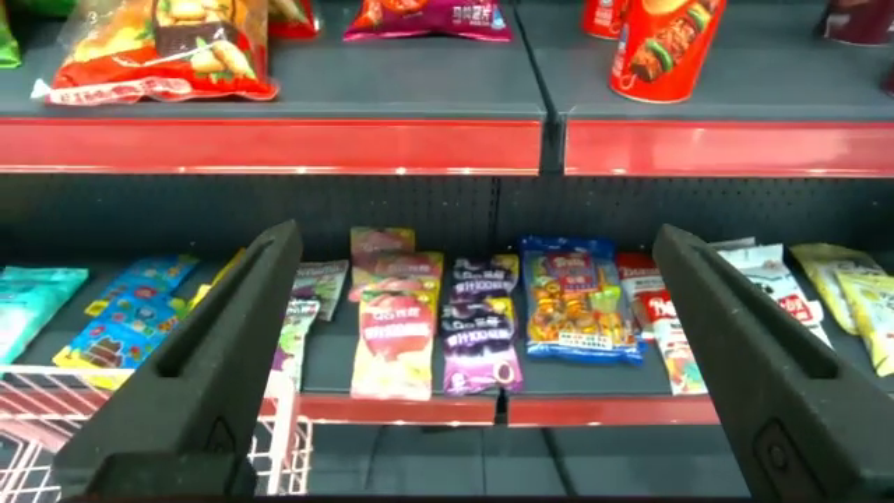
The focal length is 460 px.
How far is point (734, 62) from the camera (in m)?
0.42
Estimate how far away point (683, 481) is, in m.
0.93
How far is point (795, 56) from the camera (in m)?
0.43
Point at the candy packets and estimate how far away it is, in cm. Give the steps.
Position in the image: (475, 329)
Edge pixels: (440, 326), (515, 323)
Size in pixels = √((515 − 440)² + (326 − 323)²) = 75 px
True size ≈ 11.3 cm
Depth = focal length × true size ÷ size in pixels = 460 × 11.3 ÷ 75 = 69.3 cm
